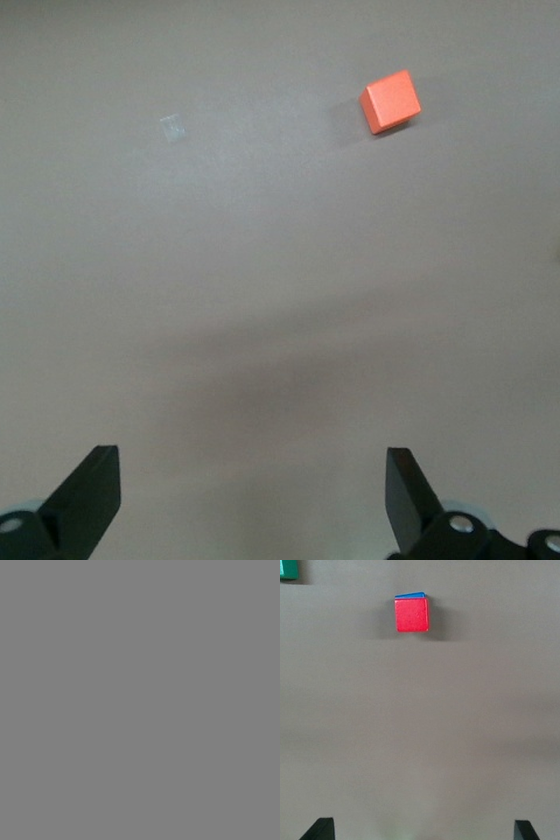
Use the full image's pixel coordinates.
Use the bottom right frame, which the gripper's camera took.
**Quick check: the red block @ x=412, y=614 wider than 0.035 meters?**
yep

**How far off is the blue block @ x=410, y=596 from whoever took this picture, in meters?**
0.506 meters

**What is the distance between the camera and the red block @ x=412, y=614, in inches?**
19.7 inches

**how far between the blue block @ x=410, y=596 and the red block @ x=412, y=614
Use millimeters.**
34 millimeters

